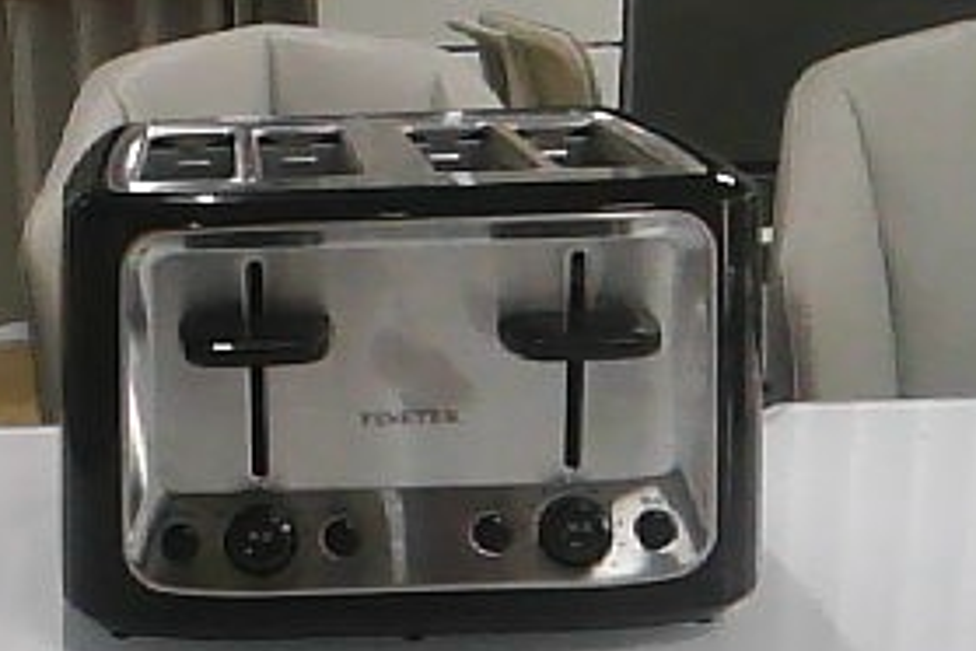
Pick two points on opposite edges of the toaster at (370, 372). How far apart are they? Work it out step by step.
Physical span: about 25.3 cm
Opposite edges: (64, 372), (757, 372)
Span in the image = 757 - 64 = 693 px
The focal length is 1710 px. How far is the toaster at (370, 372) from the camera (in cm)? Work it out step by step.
Depth = focal length * physical span / span in the image = 1710 * 25.3 / 693 = 62.4 cm
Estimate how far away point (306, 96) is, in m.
1.621
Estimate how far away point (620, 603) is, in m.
0.634
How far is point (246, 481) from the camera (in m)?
0.633
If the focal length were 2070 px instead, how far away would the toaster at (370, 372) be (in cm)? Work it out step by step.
Depth = focal length * physical span / span in the image = 2070 * 25.3 / 693 = 75.6 cm
